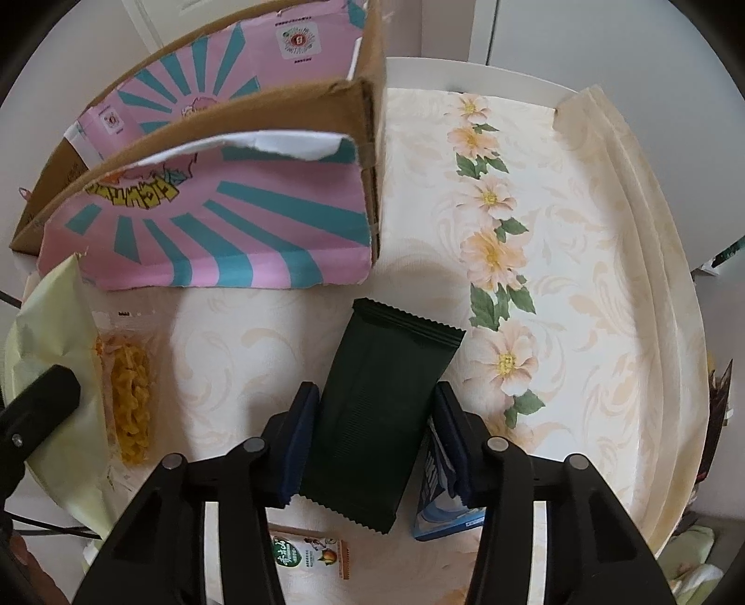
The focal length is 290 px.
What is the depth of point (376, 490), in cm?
9.6
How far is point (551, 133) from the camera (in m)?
0.164
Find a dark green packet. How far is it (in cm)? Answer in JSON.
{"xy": [391, 358], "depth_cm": 11.6}
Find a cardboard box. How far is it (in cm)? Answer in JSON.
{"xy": [345, 105], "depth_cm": 5.1}
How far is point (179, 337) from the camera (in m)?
0.138
